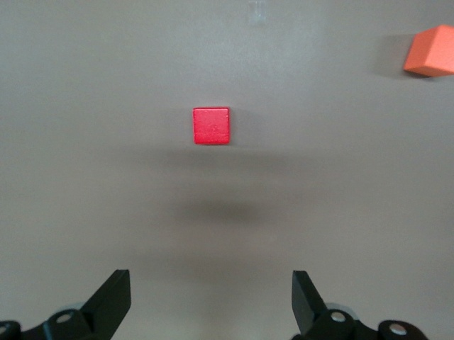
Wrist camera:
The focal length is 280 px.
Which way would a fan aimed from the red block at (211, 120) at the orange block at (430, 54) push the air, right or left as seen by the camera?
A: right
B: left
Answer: A
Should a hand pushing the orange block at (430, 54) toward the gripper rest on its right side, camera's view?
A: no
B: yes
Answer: B
